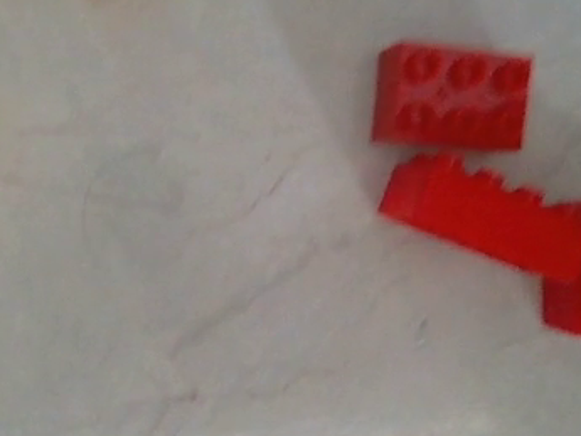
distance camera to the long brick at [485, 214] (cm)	22.0
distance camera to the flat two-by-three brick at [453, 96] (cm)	22.8
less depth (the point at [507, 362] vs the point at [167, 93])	point at [167, 93]
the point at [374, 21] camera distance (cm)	24.0
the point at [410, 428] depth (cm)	25.3
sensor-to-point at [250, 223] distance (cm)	23.3
